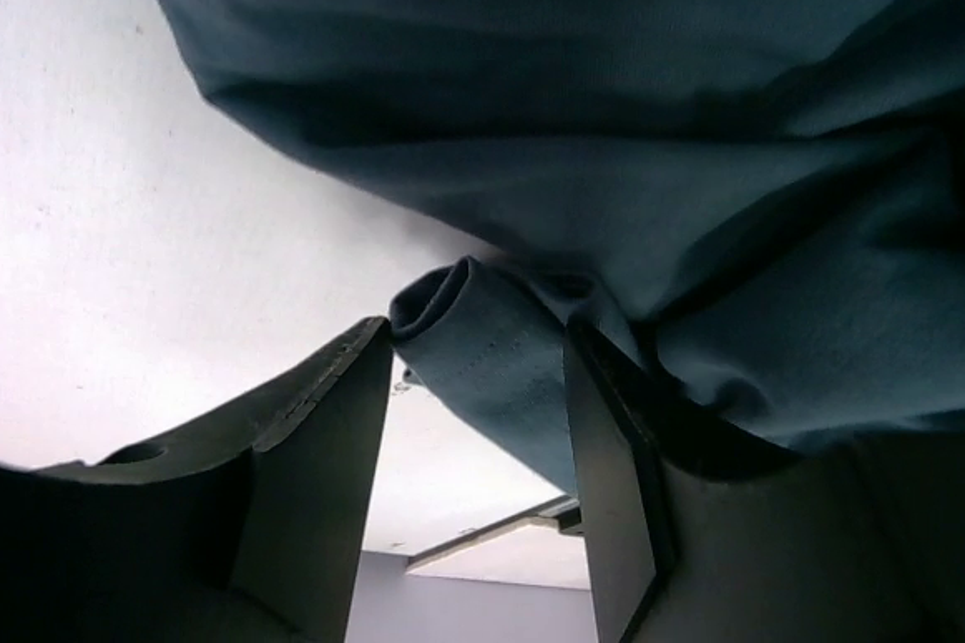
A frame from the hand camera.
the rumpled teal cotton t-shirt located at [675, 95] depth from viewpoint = 11.9cm
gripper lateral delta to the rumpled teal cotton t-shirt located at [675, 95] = right by 3.7cm
